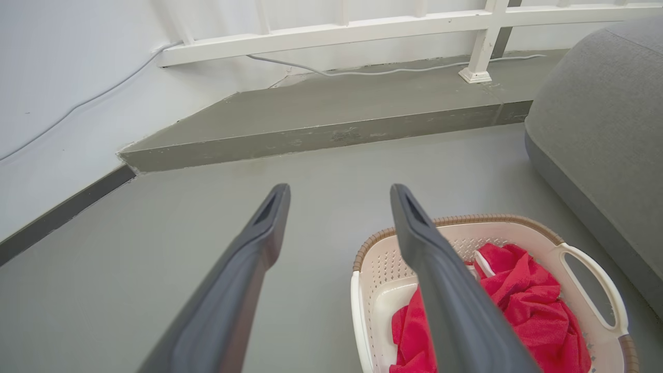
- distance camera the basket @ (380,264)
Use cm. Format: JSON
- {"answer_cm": 40.5}
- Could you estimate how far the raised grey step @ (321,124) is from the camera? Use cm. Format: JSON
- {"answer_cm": 65.6}
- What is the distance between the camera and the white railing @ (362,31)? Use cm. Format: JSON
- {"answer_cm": 61.6}
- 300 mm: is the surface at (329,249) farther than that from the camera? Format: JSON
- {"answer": true}
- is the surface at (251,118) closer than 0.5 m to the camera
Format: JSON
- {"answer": false}
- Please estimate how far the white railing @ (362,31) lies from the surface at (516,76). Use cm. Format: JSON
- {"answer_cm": 51.4}
